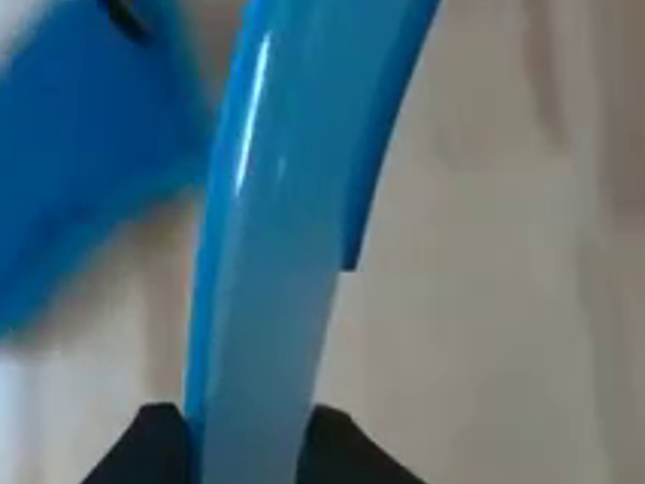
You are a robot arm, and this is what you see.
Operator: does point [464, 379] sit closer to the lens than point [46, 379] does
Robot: yes
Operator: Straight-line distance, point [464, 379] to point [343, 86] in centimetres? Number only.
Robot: 12.0
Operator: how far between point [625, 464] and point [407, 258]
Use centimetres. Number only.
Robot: 5.8
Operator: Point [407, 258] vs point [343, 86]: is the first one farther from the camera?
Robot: yes
